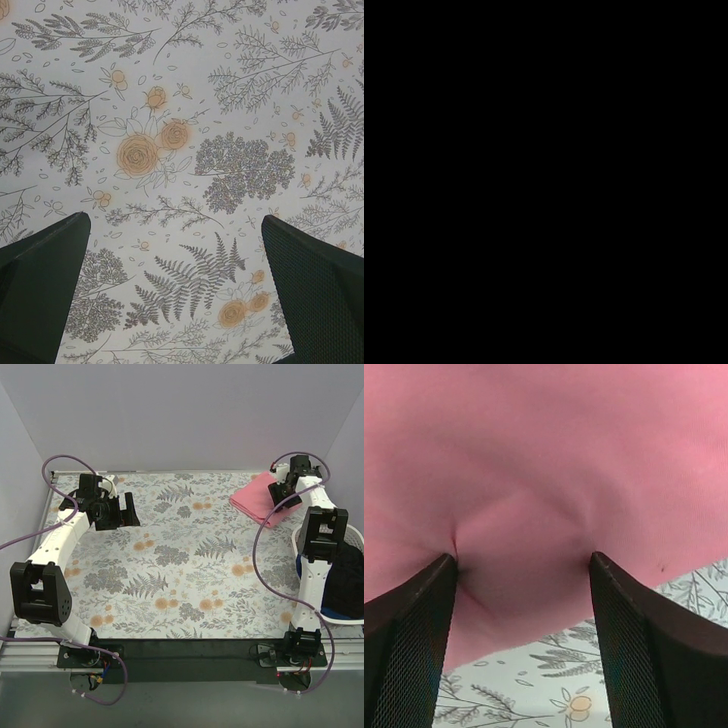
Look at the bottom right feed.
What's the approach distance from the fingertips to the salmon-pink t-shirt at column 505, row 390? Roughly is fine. 3 cm
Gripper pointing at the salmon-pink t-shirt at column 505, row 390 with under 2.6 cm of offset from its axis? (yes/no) no
